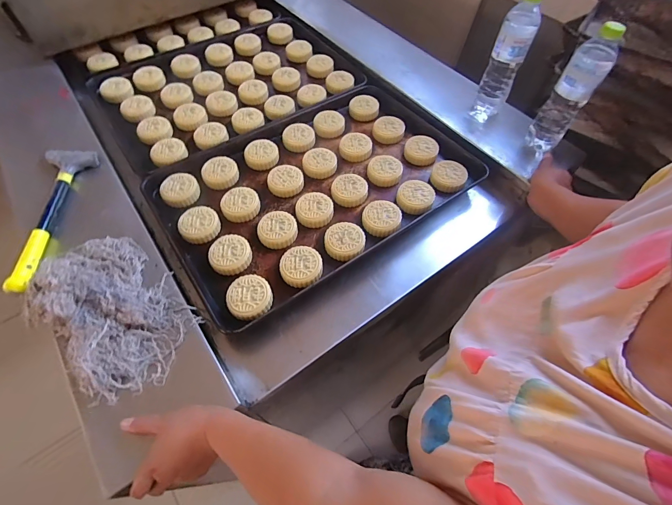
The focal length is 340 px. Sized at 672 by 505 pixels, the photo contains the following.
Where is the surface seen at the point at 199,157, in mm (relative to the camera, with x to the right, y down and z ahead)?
(-285, -198, 709)

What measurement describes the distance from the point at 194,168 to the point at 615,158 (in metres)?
0.932

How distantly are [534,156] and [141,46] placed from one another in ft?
3.403

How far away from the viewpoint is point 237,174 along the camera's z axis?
0.704 metres

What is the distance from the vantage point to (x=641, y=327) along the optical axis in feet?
0.672

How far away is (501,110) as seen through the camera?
0.792 m

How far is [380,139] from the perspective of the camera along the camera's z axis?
77.5 cm

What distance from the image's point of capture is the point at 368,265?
623 millimetres

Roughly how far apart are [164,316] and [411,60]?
85.6cm

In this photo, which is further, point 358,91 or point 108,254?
point 358,91

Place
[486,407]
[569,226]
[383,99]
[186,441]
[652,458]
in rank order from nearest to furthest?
[652,458] → [486,407] → [186,441] → [569,226] → [383,99]

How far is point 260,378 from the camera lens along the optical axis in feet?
1.700

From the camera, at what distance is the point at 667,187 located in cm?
26.1

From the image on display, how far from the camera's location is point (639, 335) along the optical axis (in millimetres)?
202

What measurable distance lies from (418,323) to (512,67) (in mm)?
899

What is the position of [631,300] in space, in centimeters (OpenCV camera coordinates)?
(19.0, 3.1, 21.8)

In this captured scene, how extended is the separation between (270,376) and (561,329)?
1.327 ft

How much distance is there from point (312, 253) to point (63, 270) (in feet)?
1.179

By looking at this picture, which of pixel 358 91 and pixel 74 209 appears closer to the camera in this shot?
pixel 74 209

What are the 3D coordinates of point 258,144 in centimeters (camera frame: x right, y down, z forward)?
(-16.7, -23.3, 73.4)

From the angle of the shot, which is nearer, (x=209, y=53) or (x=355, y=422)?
(x=209, y=53)

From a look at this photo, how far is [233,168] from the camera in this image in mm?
702

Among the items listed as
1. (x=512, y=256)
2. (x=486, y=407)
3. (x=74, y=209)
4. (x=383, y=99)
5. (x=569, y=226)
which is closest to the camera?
(x=486, y=407)
